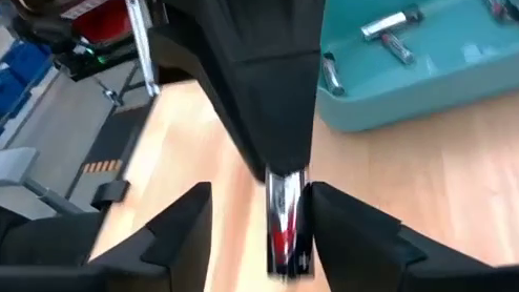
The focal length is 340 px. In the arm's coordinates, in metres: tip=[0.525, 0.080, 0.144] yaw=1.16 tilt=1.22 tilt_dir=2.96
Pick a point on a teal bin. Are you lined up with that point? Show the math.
Teal bin: pixel (484, 58)
Where the gripper would land, going straight down: (264, 193)
Offset right in the picture ~ 0.109 m
Offset up in the picture ~ 0.108 m
Picture right, in the arm's axes = (cos(yaw), sin(yaw)) = (cos(1.16), sin(1.16)) = (0.399, 0.917)
Picture up, in the arm's axes = (-sin(yaw), cos(yaw)) = (-0.917, 0.399)
Move = offset right * picture right + offset up * picture up = 0.109 * (0.399, 0.917) + 0.108 * (-0.917, 0.399) = (-0.056, 0.143) m
New position = tip + move = (0.525, 0.080) + (-0.056, 0.143) = (0.469, 0.223) m
Distance to move = sqrt((-0.056)**2 + 0.143**2) = 0.154 m
Lined up (within 0.02 m)? 0.154 >= 0.02, so no
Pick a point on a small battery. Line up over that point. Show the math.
Small battery: pixel (391, 42)
Where the gripper would land, going straight down: (264, 193)
Offset right in the picture ~ 0.080 m
Offset up in the picture ~ 0.208 m
Picture right, in the arm's axes = (cos(yaw), sin(yaw)) = (cos(1.16), sin(1.16)) = (0.399, 0.917)
Picture up, in the arm's axes = (-sin(yaw), cos(yaw)) = (-0.917, 0.399)
Move = offset right * picture right + offset up * picture up = 0.080 * (0.399, 0.917) + 0.208 * (-0.917, 0.399) = (-0.159, 0.156) m
New position = tip + move = (0.525, 0.080) + (-0.159, 0.156) = (0.366, 0.236) m
Distance to move = sqrt((-0.159)**2 + 0.156**2) = 0.223 m
Lined up already (within 0.02 m)? 0.223 >= 0.02, so no
